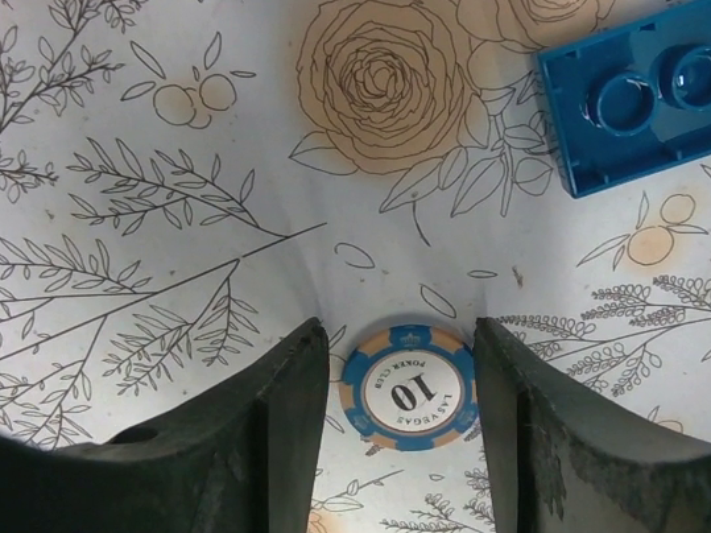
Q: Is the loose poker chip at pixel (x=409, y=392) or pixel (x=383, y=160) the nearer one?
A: pixel (x=383, y=160)
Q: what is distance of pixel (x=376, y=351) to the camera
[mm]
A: 152
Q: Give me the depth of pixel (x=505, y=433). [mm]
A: 98
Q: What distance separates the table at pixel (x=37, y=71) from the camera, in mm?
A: 132
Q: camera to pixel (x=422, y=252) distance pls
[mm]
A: 143
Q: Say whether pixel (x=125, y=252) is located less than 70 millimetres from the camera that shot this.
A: Nope.
